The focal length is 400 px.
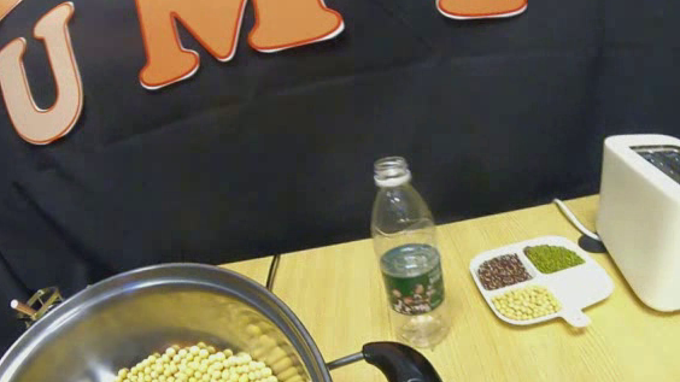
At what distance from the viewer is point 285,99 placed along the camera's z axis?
629 mm

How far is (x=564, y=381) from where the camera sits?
27.3cm

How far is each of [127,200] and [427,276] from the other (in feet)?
2.098

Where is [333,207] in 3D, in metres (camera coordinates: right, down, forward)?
(-0.012, 0.035, 0.714)

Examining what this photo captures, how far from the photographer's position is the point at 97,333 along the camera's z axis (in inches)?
7.90

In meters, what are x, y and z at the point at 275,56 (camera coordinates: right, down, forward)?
(-0.109, -0.254, 0.597)

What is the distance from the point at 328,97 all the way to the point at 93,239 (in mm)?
632

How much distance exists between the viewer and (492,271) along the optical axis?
453mm

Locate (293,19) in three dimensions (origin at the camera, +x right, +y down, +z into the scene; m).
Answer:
(-0.080, -0.316, 0.568)

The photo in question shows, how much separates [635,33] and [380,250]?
0.715 meters

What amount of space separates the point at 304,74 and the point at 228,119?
15.7 cm

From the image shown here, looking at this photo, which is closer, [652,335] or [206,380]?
[206,380]

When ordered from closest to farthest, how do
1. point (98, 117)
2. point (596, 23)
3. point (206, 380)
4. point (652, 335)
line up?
point (206, 380) → point (652, 335) → point (596, 23) → point (98, 117)

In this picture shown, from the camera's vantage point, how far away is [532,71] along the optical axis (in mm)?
600

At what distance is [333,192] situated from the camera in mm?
702

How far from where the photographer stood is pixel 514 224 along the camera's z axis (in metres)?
0.562

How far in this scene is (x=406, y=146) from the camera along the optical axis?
666 mm

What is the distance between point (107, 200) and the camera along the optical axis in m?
0.709

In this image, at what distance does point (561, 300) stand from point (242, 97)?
1.910 ft

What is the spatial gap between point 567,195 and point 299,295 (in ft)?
1.877

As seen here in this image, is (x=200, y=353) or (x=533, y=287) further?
(x=533, y=287)

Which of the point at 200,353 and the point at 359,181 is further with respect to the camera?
the point at 359,181

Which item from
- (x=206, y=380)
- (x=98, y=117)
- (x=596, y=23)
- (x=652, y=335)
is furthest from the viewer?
(x=98, y=117)
